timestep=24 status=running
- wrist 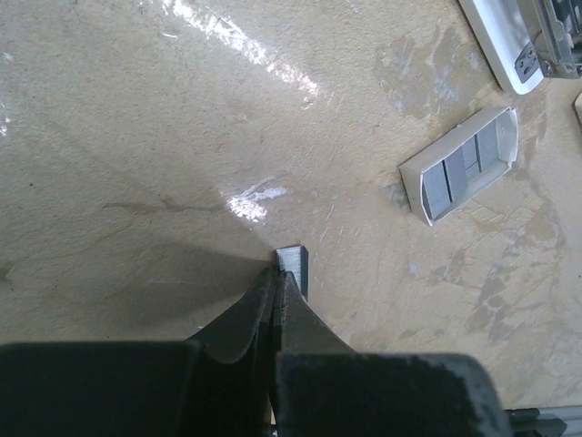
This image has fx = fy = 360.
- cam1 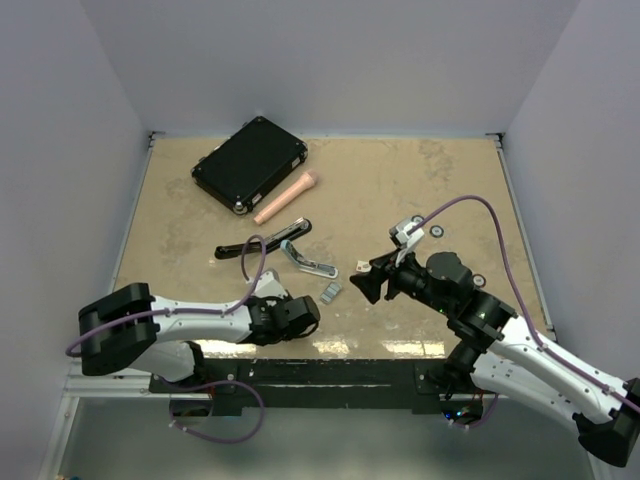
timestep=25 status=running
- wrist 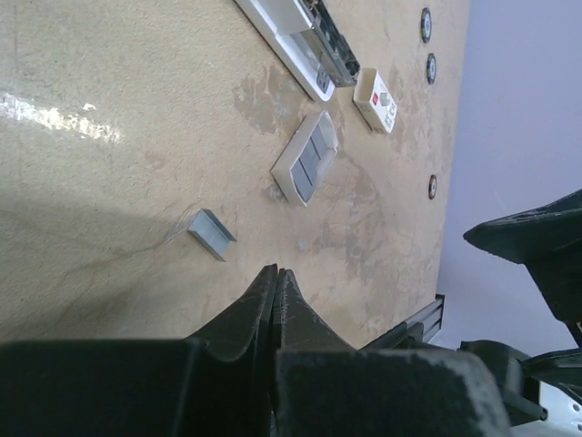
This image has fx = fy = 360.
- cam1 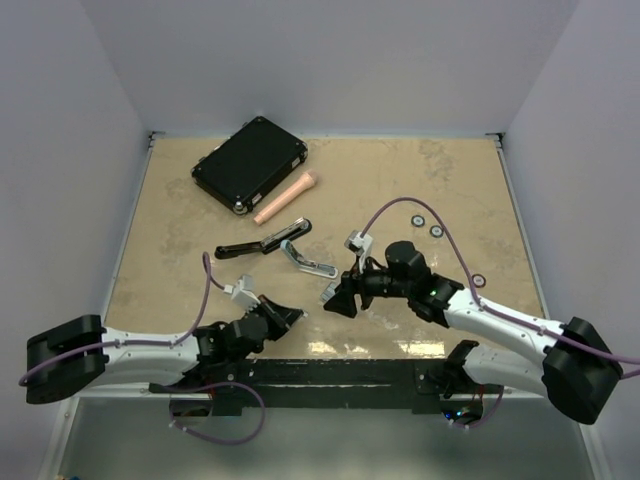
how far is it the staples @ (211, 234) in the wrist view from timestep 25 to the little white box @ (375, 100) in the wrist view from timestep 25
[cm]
18.7 cm.

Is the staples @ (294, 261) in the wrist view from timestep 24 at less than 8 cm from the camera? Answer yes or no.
No.

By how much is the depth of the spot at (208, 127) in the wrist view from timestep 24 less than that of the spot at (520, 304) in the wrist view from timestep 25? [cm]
53.1 cm.

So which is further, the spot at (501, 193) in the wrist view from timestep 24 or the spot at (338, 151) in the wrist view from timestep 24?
The spot at (501, 193) in the wrist view from timestep 24.

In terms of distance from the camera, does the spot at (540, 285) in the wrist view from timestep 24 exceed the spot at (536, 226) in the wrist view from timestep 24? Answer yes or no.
Yes.

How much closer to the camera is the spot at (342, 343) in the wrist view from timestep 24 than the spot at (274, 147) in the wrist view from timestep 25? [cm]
13.3 cm.

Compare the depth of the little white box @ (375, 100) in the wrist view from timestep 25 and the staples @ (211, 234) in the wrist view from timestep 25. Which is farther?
The little white box.

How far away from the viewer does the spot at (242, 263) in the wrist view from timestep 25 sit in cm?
19.5 cm.

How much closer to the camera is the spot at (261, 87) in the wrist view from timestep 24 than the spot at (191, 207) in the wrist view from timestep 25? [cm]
4.2 cm.

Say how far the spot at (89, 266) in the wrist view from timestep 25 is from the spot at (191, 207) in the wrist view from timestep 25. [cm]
5.0 cm.

